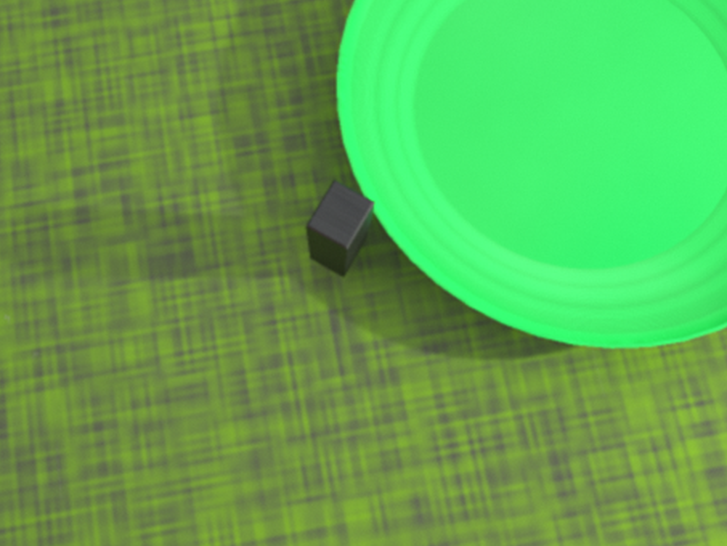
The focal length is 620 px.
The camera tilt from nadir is 12 degrees.
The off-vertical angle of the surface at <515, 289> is 61 degrees.
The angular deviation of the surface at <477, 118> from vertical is 90 degrees.
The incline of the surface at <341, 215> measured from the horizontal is 0 degrees.
